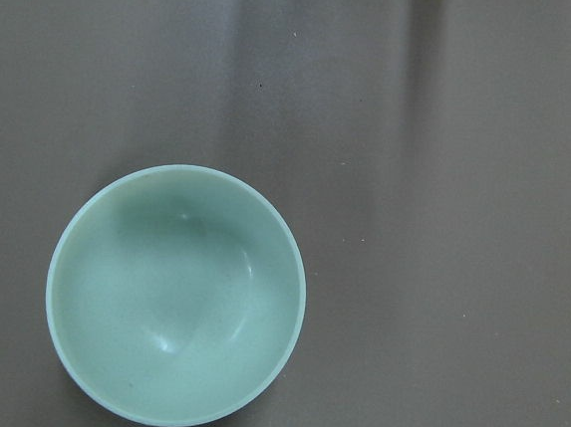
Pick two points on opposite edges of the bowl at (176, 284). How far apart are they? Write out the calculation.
Real size ≈ 13.5 cm
Opposite edges: (46, 296), (305, 296)
Size in the image = 305 - 46 = 259 px
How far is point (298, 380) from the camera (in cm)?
29.4
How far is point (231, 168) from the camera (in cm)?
30.8
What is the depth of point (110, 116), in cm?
30.7
